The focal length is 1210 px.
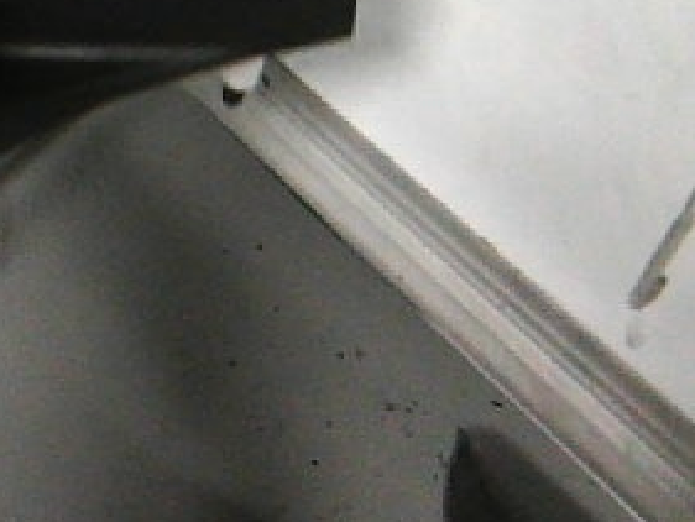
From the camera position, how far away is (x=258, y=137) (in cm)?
25.8

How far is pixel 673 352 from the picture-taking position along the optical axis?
0.205 m

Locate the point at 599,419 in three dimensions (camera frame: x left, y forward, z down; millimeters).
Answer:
(-42, 214, 26)

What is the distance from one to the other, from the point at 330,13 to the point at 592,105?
0.150 feet

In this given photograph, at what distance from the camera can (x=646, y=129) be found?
0.197 metres

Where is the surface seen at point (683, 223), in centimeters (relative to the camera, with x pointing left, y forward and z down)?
(-5.2, 19.7, -0.6)

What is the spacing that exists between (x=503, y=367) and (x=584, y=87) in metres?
0.054

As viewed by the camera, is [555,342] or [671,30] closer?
[671,30]

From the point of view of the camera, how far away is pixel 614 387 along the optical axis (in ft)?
0.697

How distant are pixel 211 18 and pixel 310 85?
6.4 cm

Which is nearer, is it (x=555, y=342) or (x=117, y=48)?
(x=117, y=48)

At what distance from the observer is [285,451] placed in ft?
3.358

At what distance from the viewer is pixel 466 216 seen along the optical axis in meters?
0.227

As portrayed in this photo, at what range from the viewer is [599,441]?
0.704 feet

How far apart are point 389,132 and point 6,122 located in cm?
7.9

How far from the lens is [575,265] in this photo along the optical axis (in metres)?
0.213

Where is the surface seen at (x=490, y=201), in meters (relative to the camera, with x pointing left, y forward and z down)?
(-0.025, 0.222, -0.011)

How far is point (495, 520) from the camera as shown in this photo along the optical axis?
97 millimetres

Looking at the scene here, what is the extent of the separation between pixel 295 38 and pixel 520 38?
0.040 m

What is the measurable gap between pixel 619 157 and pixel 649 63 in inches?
0.64
